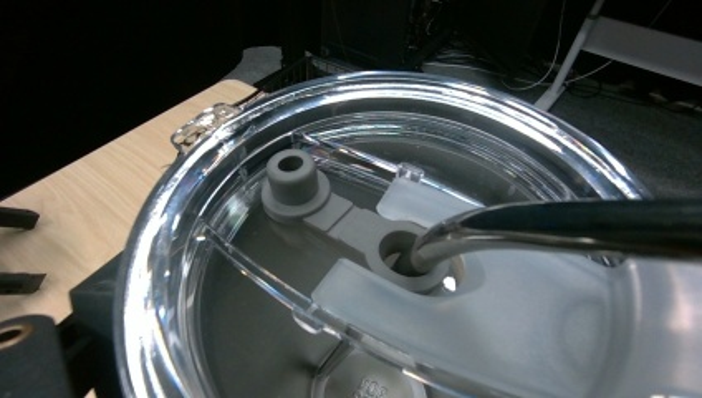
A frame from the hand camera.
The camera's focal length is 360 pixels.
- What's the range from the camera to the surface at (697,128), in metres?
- 1.61 m
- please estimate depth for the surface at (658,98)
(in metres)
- 1.75 m
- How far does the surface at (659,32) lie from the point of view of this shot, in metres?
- 1.53 m
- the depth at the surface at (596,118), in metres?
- 1.63 m
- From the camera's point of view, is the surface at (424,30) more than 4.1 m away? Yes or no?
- no
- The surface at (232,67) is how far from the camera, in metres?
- 1.54 m
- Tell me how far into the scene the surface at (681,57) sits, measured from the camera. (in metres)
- 1.50 m
